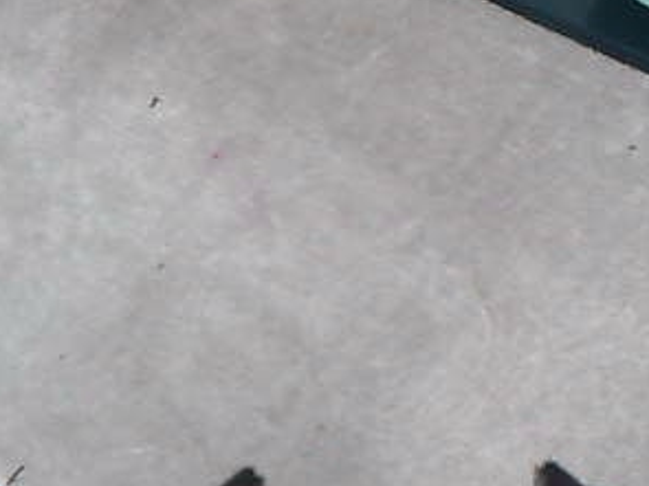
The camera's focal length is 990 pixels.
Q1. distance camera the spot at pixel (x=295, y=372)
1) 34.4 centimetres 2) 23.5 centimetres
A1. 1

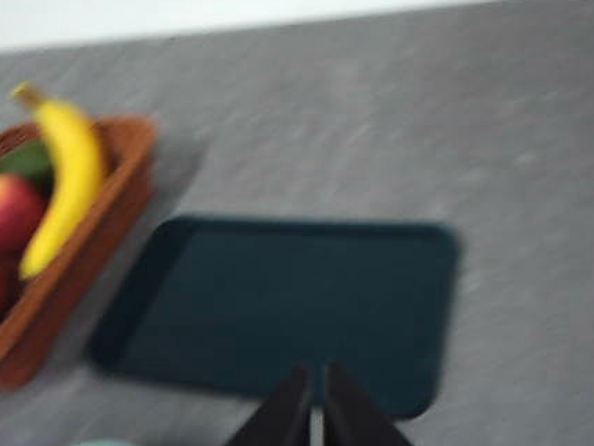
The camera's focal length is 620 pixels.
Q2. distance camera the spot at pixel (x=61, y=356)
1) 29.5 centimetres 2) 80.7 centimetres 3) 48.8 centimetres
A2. 3

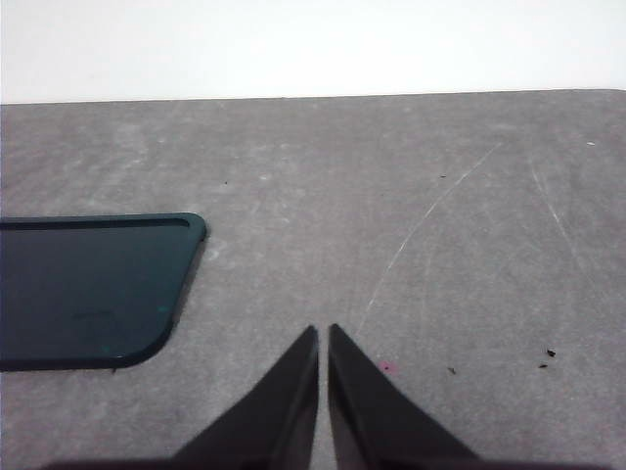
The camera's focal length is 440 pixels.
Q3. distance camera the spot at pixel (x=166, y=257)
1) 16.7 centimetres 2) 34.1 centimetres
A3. 2

